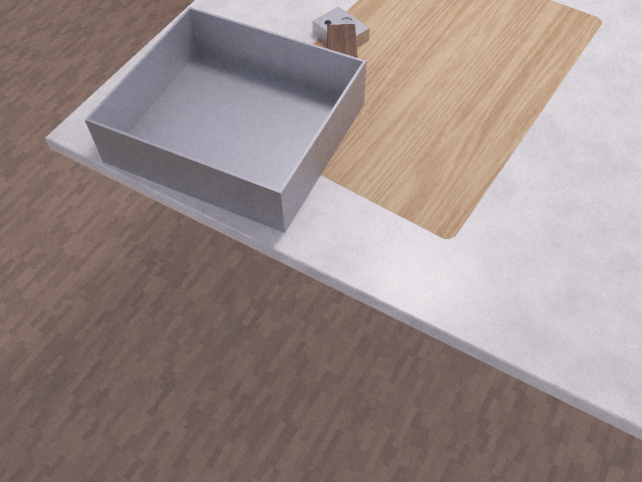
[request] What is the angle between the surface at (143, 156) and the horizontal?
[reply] around 90°
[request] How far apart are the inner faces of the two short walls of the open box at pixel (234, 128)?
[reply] around 31.2 cm
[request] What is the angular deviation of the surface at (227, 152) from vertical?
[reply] around 90°
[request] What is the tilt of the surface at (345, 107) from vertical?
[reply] around 0°
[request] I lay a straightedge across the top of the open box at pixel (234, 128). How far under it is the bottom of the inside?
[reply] around 8.8 cm
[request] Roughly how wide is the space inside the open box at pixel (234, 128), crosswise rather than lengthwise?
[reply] around 27.7 cm
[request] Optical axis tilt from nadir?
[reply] around 34°
